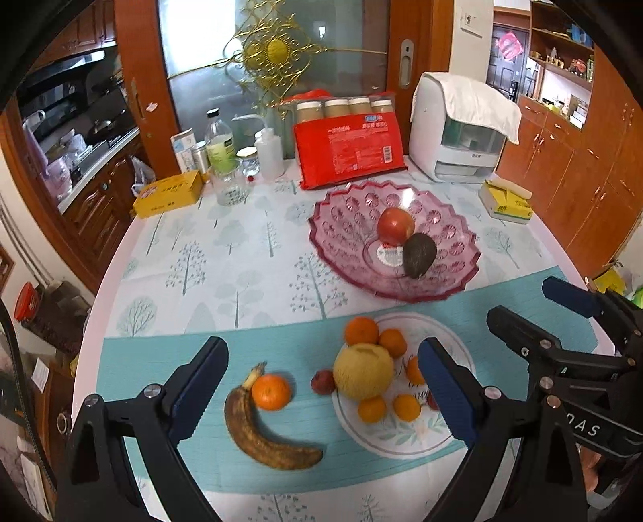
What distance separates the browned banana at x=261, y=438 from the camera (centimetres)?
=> 22.0 centimetres
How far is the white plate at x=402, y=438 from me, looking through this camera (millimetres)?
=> 236 millimetres
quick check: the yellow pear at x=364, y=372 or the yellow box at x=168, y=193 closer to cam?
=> the yellow pear
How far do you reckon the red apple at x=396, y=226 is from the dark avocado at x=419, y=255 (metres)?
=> 0.068 metres
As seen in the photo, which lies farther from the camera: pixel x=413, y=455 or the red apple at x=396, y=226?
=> the red apple at x=396, y=226
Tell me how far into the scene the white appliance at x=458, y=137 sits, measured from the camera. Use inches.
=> 18.4 inches
